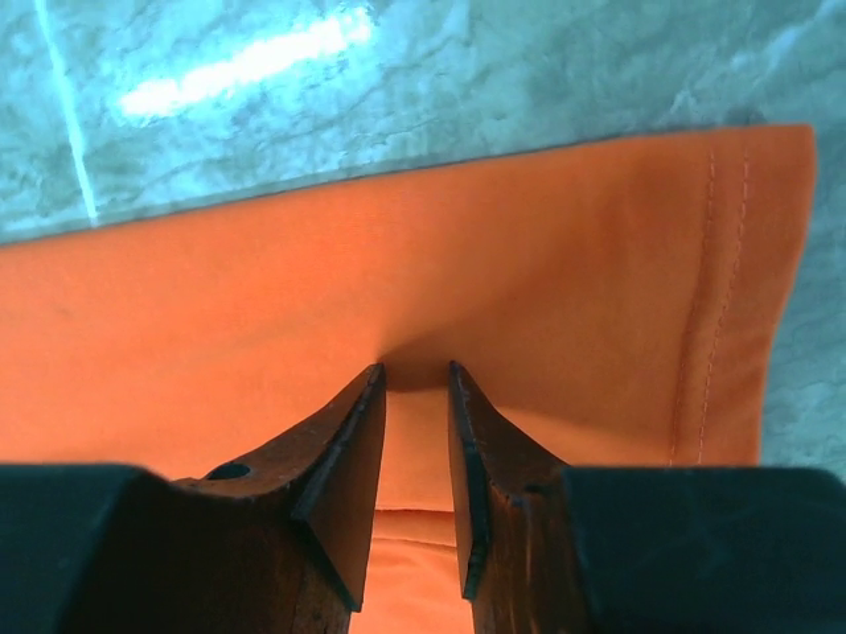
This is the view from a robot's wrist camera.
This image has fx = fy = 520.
- Hey, is the hand aimed at the hem at (714, 304) to within about 50 millimetres?
- No.
- Hey, is the hand aimed at the orange cloth at (555, 264) to within about 25 millimetres?
- No.
